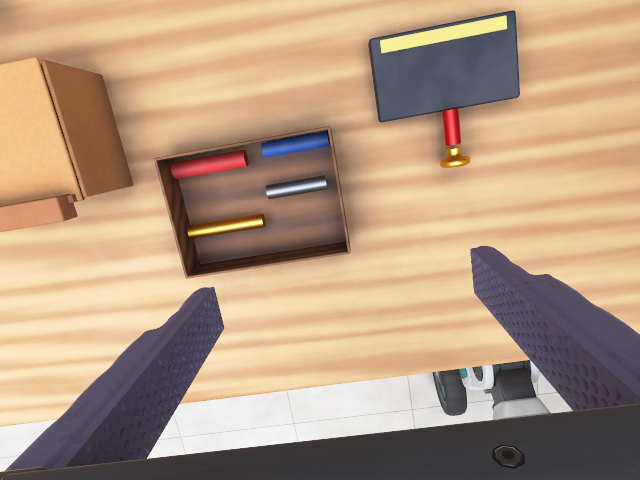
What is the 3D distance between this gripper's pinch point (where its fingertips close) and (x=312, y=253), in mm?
232

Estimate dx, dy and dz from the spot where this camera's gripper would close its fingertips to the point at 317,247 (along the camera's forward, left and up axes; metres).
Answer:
(0.252, 0.014, 0.017)

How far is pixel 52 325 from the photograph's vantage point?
510mm

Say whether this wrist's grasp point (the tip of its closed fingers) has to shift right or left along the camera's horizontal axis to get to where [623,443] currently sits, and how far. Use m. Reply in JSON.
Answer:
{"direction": "right", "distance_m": 0.035}

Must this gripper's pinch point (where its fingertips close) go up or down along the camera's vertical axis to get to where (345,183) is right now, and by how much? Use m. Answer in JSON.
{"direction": "up", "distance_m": 0.088}

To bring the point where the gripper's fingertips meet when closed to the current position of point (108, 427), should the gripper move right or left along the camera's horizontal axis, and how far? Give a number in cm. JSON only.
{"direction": "left", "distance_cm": 7.0}

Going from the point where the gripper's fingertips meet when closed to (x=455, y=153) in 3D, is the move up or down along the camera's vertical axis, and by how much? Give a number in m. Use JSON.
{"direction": "up", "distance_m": 0.112}

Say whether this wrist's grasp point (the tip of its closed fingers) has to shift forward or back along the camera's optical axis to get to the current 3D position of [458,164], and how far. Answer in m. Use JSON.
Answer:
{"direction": "forward", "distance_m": 0.198}

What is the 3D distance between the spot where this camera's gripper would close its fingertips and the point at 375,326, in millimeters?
299

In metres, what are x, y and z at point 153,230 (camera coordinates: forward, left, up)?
(0.473, 0.194, 0.011)

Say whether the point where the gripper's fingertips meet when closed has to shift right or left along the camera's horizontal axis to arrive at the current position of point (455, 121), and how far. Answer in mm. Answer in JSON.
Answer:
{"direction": "right", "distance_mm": 123}

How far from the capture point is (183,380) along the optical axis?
0.526 ft

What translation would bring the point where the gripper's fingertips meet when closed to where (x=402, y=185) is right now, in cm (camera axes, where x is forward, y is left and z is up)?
(24.0, -7.9, 8.5)

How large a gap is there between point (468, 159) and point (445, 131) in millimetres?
36

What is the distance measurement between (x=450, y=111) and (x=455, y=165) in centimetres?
5.3

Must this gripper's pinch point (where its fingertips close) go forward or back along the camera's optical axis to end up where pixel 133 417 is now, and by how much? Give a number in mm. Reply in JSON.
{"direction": "back", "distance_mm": 82}

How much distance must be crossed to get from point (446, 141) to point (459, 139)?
0.49 inches

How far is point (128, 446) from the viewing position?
0.391ft

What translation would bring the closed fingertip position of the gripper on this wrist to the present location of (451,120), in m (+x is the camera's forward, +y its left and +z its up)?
(0.195, -0.118, 0.143)

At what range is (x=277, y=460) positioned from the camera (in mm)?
71
